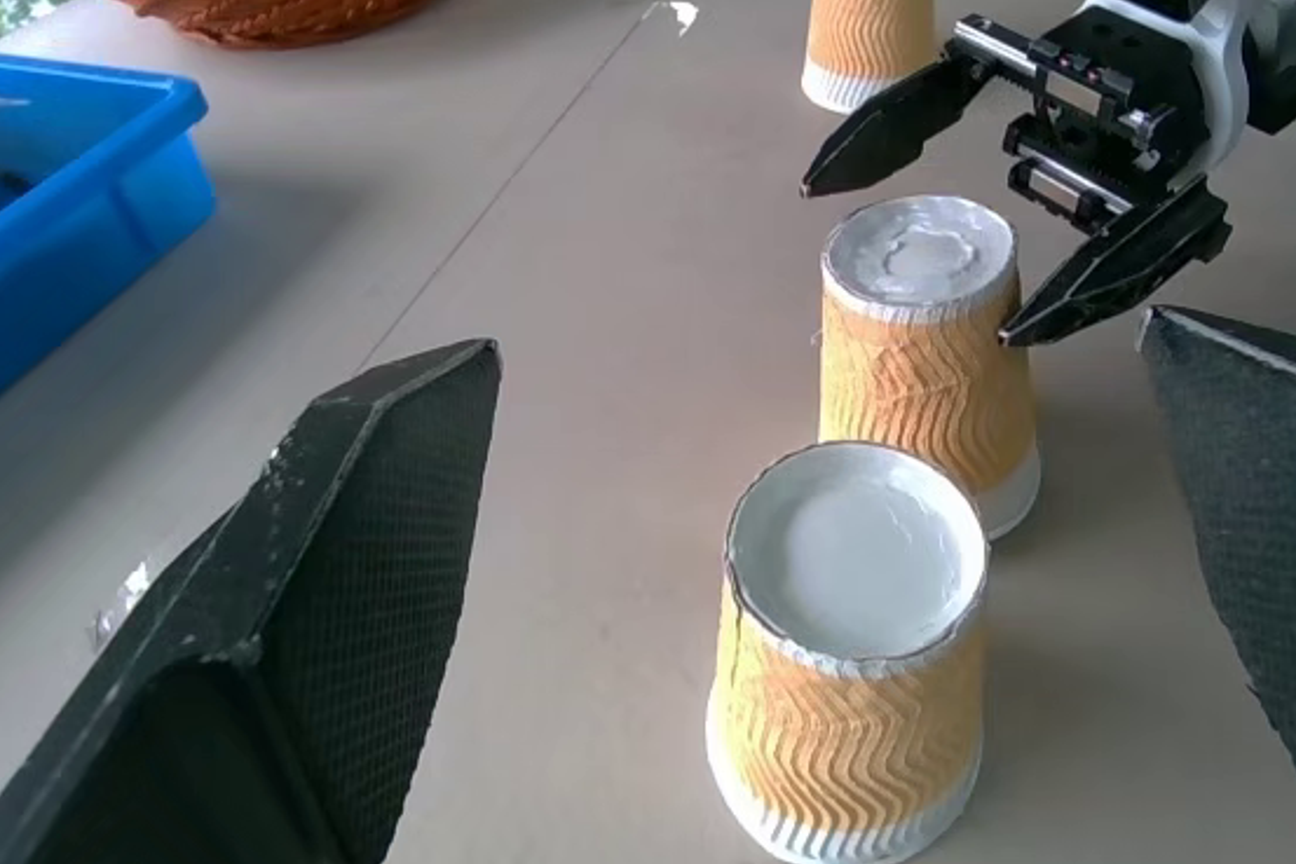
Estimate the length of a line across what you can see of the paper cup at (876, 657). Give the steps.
Actual size ~ 5.7 cm
Edge pixels: (720, 648), (982, 664)
Size in the image = sqrt((982 - 720)**2 + (664 - 648)**2) = 262 px
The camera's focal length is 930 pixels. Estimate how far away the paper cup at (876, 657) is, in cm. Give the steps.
Depth = focal length * actual size / size in the image = 930 * 5.7 / 262 = 20.2 cm
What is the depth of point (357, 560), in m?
0.068
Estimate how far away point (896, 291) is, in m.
0.239
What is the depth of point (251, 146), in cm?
46.0
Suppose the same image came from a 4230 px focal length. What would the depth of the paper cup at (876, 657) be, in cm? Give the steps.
Depth = focal length * actual size / size in the image = 4230 * 5.7 / 262 = 92.0 cm
